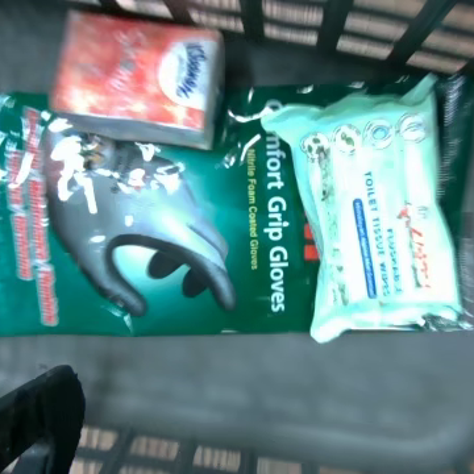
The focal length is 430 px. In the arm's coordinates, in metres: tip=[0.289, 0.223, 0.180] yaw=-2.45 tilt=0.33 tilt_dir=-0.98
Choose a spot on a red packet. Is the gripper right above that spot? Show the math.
Red packet: at (140, 73)
Where the gripper would land: (279, 264)
Error right in the picture ≈ -0.066 m
Error up in the picture ≈ 0.096 m
Picture right, in the arm's axes = (cos(yaw), sin(yaw)) = (cos(-2.45), sin(-2.45)) = (-0.770, -0.638)
Picture up, in the arm's axes = (-sin(yaw), cos(yaw)) = (0.638, -0.770)
Move = error right * picture right + error up * picture up = -0.066 * (-0.770, -0.638) + 0.096 * (0.638, -0.770) = (0.112, -0.032) m
Target = tip + move = (0.289, 0.223) + (0.112, -0.032) = (0.401, 0.191) m
Distance to move = sqrt(0.112^2 + (-0.032)^2) = 0.116 m
Lined up (within 0.02 m)? 0.116 >= 0.02, so no
